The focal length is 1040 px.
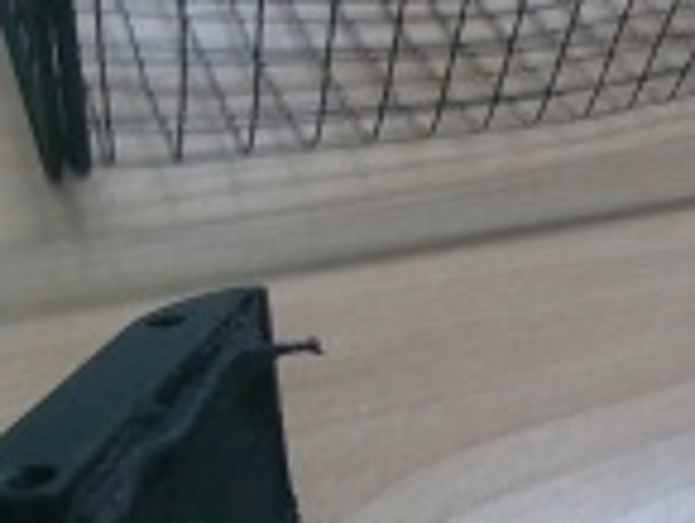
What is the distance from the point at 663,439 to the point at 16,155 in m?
0.137

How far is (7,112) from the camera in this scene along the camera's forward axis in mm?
233

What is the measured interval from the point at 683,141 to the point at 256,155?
104 mm

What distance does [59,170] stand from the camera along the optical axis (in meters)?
0.220

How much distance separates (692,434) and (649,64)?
12.1 centimetres

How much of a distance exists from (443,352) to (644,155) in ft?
0.278

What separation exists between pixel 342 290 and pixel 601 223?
0.203ft

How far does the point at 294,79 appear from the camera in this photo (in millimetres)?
251

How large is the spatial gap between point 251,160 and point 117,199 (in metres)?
0.028

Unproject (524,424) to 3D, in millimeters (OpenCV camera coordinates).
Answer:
(32, 30, 188)

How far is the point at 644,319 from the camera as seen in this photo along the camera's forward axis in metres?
0.209

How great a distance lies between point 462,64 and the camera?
0.264m

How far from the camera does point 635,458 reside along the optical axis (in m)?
0.184

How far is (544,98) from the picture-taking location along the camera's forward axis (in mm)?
256

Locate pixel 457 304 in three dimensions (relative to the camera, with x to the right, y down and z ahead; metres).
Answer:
(0.022, 0.009, 0.207)

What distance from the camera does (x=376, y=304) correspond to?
20.5cm

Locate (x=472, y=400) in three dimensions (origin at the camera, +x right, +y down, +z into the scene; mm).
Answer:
(23, 26, 191)

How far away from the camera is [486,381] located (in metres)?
0.194
